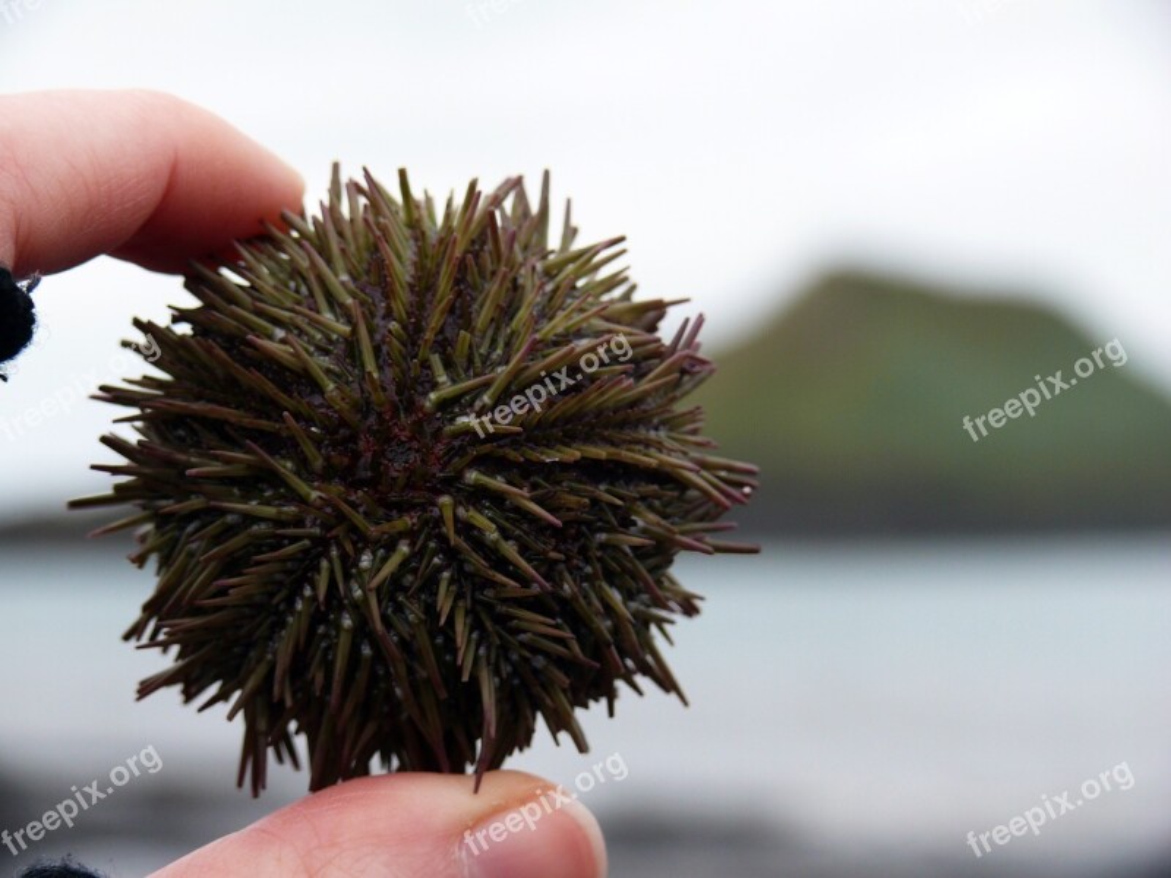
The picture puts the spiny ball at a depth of 14.9 centimeters.
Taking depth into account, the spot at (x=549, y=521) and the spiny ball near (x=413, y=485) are 1.3 centimeters apart.
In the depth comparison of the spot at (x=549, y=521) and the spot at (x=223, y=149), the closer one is the spot at (x=549, y=521).
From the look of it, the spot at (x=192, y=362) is 15.7 centimeters from the camera.
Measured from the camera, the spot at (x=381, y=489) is 14.9 centimeters away.
